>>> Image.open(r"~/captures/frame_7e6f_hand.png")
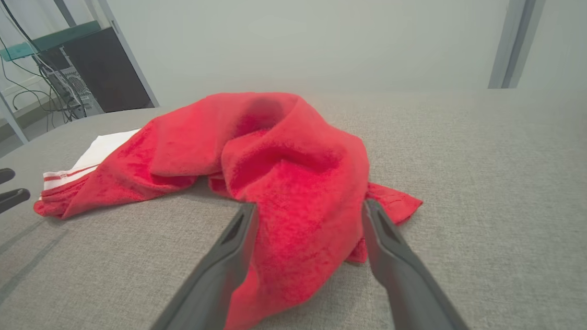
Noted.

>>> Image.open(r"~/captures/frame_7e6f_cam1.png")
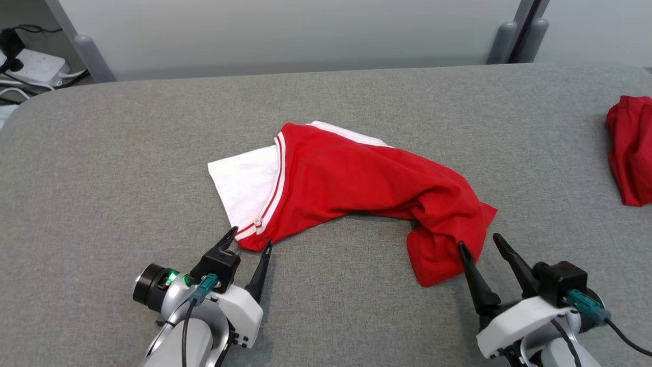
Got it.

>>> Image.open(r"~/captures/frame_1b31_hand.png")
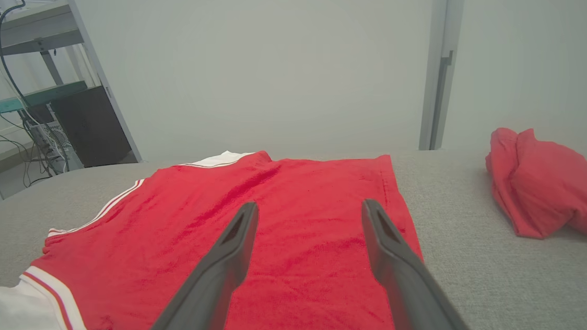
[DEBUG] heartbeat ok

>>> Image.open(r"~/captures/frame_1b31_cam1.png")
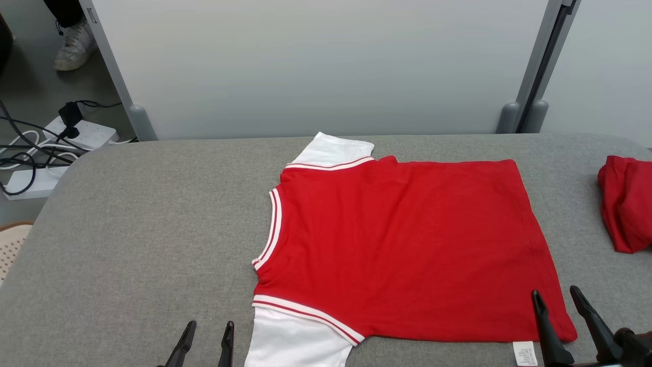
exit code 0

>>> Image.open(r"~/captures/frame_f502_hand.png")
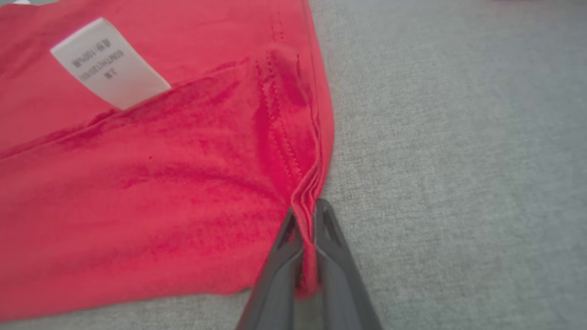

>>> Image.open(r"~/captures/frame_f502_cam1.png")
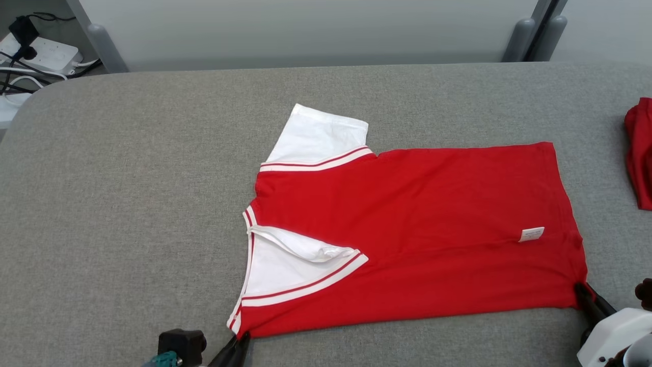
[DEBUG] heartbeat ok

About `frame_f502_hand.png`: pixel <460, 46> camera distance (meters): 0.12
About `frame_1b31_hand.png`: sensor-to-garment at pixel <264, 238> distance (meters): 0.27
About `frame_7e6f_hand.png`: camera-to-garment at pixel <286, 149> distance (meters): 0.13
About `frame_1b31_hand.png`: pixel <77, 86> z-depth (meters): 1.45
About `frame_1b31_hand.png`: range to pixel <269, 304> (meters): 0.21
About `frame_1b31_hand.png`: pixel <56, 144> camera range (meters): 1.30
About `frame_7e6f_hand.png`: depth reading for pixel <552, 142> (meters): 0.21
